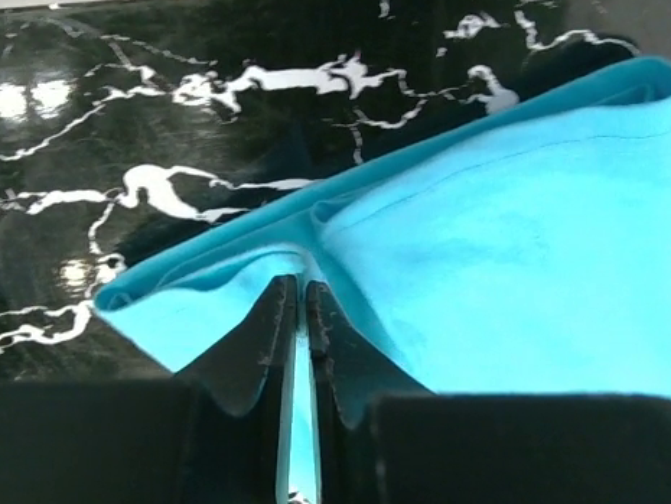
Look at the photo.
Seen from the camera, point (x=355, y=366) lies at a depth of 9 centimetres.
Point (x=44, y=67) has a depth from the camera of 15 centimetres.
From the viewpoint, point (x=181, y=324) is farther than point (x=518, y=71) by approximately 3 centimetres.
